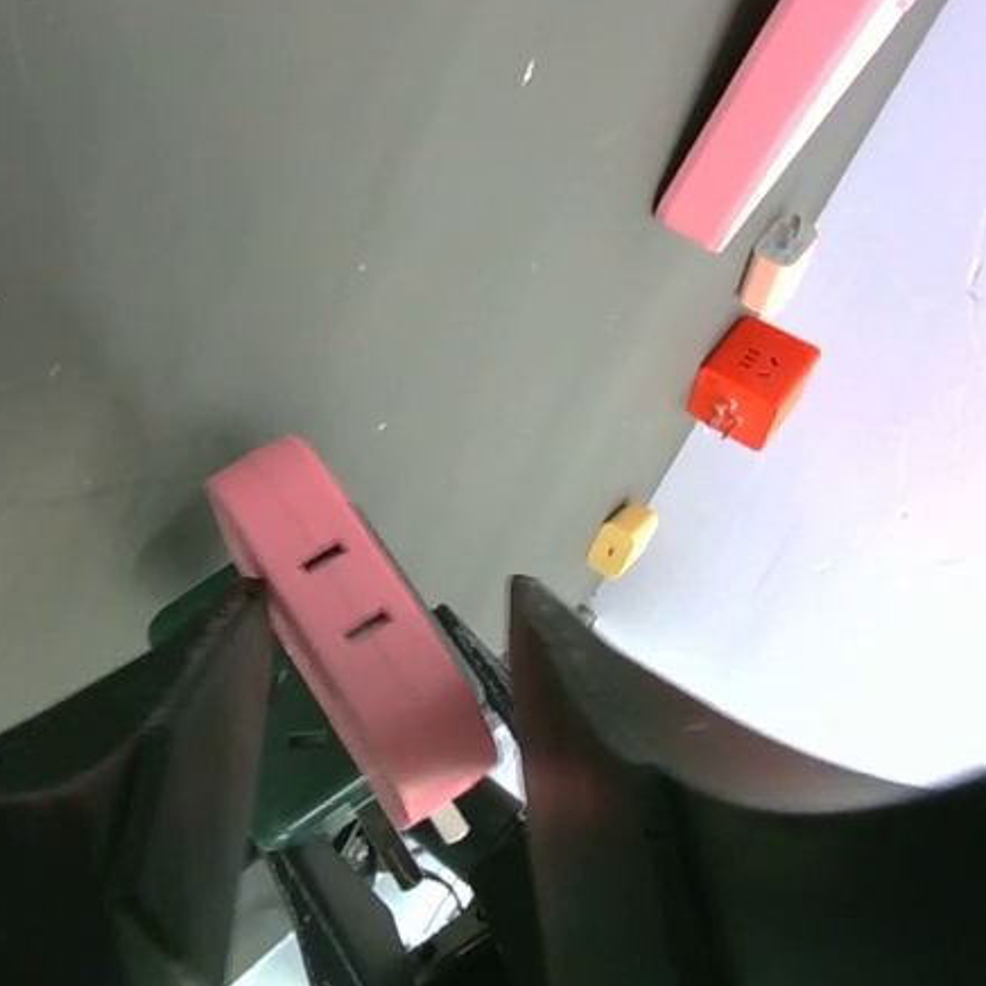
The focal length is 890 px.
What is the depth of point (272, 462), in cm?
14.1
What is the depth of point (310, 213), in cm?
19.1
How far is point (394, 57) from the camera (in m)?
0.185
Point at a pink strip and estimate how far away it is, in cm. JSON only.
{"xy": [351, 625], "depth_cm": 13.0}
